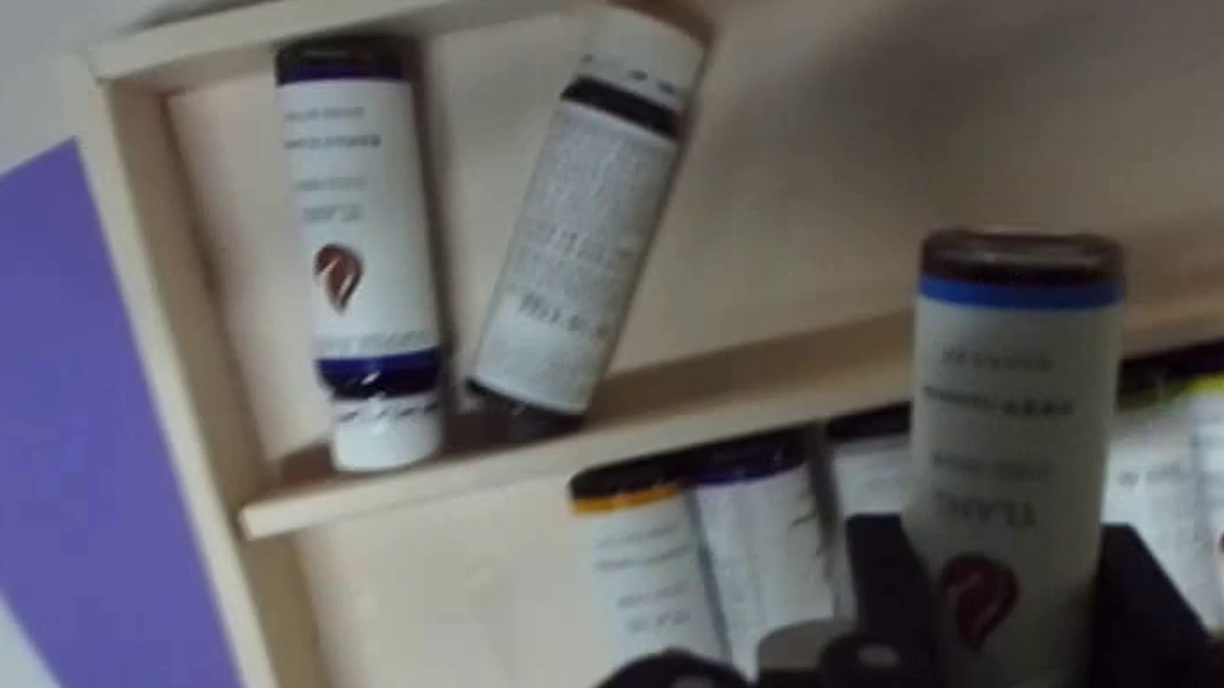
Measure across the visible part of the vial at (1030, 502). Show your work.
Real size ~ 2.3 cm
Opposite edges: (909, 494), (1100, 507)
Apparent size = sqrt((1100 - 909)**2 + (507 - 494)**2) = 191 px
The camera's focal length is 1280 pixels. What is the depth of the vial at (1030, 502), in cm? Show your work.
Depth = focal length * real size / apparent size = 1280 * 2.3 / 191 = 15.4 cm
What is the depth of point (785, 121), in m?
0.26
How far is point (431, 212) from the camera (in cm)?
25.4
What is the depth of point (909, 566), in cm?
15.2
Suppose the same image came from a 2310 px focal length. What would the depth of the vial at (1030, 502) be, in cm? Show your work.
Depth = focal length * real size / apparent size = 2310 * 2.3 / 191 = 27.8 cm
